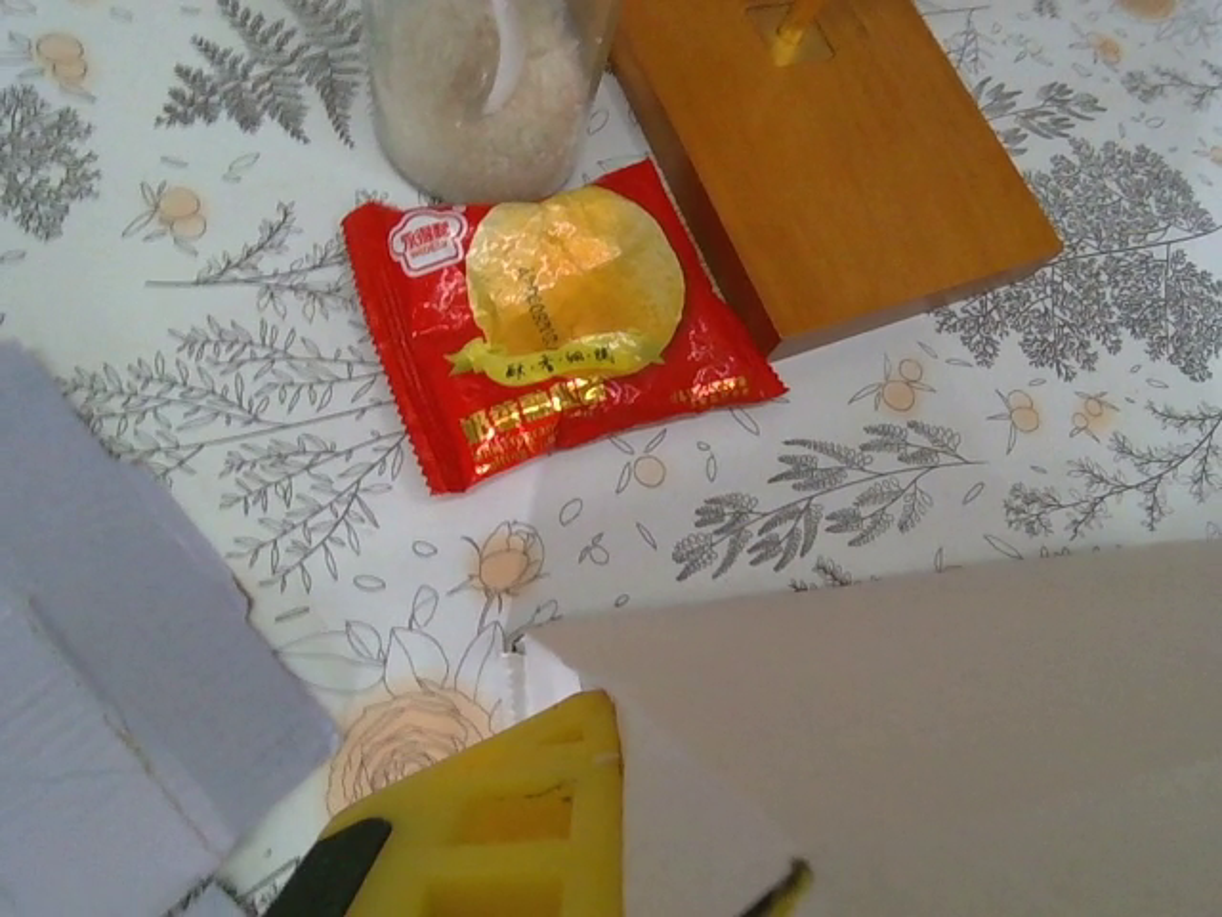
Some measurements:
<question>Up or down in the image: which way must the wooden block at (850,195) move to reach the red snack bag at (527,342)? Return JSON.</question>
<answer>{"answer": "down"}</answer>
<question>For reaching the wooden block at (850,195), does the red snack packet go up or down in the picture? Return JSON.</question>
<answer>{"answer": "up"}</answer>
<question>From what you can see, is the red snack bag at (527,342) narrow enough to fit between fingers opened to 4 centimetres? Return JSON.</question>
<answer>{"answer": false}</answer>
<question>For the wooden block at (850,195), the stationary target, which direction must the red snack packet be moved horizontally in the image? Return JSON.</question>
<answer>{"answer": "right"}</answer>
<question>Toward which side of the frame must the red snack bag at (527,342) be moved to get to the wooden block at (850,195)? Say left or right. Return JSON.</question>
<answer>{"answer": "right"}</answer>
